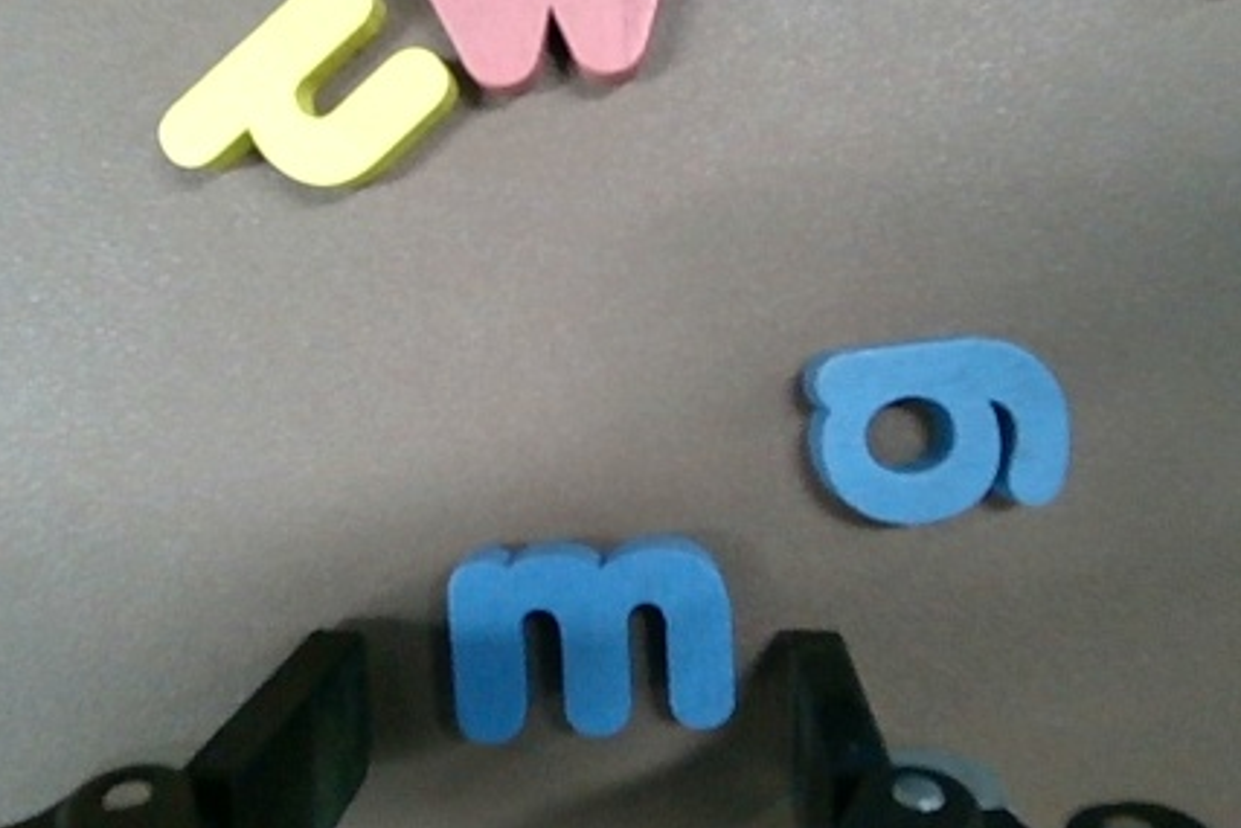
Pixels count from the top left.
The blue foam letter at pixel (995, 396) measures 0.023 m across.
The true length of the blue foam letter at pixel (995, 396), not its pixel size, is 0.034 m.
